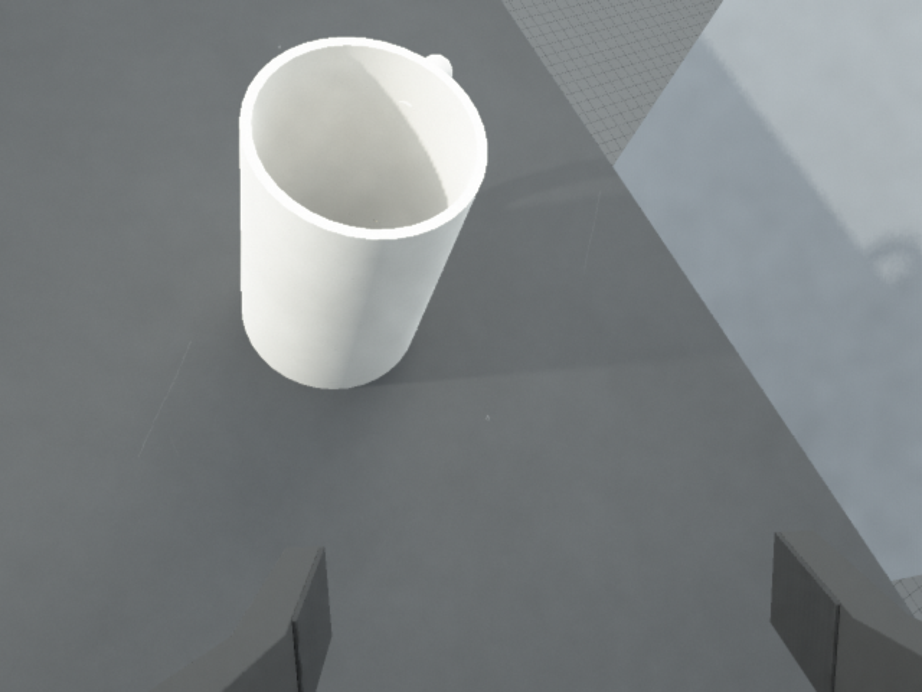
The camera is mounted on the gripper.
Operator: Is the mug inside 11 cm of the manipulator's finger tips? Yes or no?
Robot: No.
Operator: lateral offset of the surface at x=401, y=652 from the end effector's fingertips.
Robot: Looks like 3.9 cm left.
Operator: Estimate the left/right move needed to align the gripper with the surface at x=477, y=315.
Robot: Just about 1.1 cm left.
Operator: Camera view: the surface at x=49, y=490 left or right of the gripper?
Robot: Going by the photo, left.
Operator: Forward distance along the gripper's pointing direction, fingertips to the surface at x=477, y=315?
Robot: About 20.5 cm.
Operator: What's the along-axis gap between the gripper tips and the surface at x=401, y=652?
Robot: Approx. 11.6 cm.
